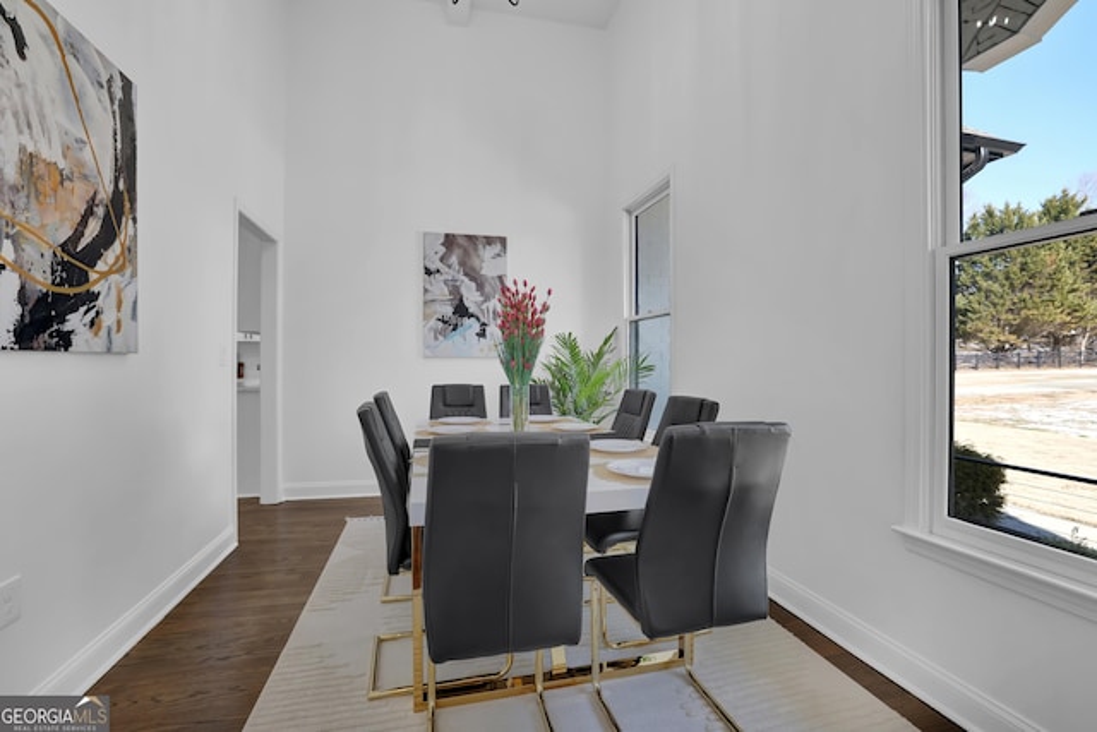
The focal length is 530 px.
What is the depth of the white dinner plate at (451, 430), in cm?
275.6
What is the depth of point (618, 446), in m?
2.275
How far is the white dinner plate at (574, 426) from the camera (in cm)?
288.1
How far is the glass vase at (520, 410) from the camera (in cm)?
243.8
